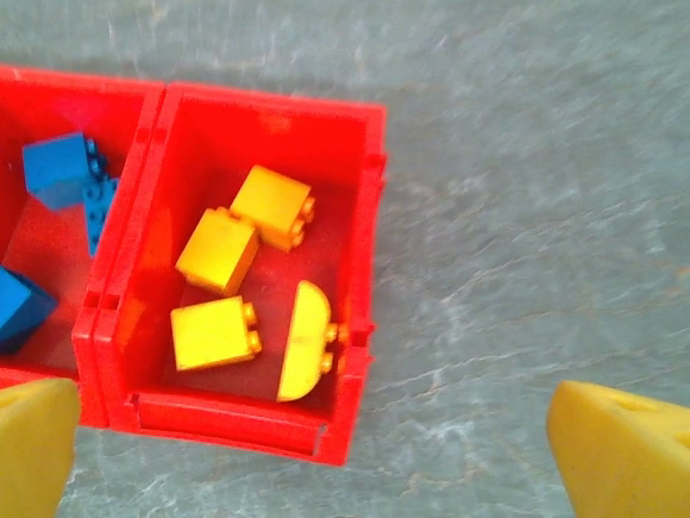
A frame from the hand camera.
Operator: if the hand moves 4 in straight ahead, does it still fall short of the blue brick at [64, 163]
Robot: Yes
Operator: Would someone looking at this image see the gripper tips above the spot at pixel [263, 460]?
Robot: Yes
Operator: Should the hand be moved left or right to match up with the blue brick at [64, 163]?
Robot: left
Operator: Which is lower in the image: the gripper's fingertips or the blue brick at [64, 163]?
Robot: The gripper's fingertips
